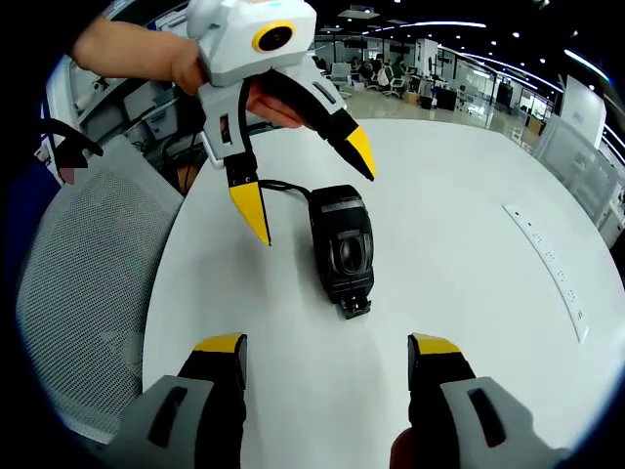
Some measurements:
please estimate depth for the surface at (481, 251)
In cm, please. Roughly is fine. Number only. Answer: 21
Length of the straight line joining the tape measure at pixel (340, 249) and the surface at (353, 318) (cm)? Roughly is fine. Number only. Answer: 7
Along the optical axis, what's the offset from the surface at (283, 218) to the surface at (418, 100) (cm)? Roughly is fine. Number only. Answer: 300
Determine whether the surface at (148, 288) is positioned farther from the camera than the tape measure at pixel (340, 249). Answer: yes
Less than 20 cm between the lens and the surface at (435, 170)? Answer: no
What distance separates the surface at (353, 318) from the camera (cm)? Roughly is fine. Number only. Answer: 18
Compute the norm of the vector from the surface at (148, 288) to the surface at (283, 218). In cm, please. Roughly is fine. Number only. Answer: 24
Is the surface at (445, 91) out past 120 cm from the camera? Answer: yes
